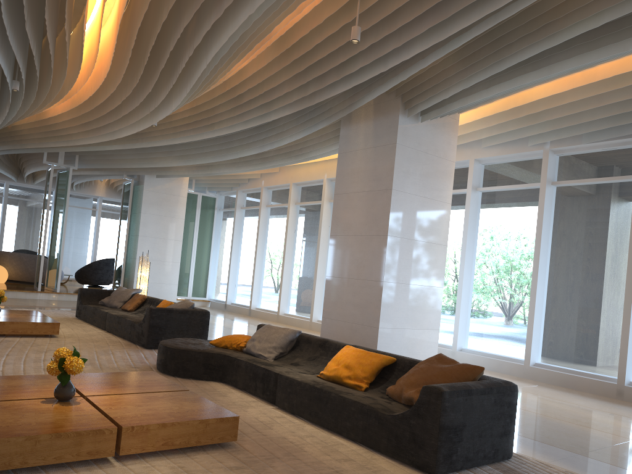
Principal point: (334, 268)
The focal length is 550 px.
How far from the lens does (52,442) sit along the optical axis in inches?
118

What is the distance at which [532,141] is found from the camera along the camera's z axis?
8.48 metres

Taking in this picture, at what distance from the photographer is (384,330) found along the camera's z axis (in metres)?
7.40

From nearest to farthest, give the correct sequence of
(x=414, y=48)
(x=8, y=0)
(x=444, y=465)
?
1. (x=444, y=465)
2. (x=414, y=48)
3. (x=8, y=0)

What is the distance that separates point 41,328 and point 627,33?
777 centimetres

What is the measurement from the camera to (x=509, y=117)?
8.17 m

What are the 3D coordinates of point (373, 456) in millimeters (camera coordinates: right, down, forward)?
(271, 1313, 3827)

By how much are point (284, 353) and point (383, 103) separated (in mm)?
3865

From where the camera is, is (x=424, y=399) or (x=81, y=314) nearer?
(x=424, y=399)

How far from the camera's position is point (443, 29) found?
5.02m

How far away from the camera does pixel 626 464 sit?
14.1 feet

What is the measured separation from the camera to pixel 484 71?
5840mm

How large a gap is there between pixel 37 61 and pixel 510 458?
24.8 ft

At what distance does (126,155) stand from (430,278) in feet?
29.5

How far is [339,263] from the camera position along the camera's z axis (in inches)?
318

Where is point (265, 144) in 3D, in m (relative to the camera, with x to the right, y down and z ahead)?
(-1.28, -2.30, 10.13)

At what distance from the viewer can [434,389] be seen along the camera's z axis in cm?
355

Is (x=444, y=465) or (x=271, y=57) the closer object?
(x=444, y=465)

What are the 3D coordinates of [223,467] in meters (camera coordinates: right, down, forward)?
(-0.68, 1.21, 3.33)

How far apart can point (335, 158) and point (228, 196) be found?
545cm

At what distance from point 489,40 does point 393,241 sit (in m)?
2.82

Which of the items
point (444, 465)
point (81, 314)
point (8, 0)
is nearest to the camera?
point (444, 465)

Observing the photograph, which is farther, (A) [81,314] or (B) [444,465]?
(A) [81,314]
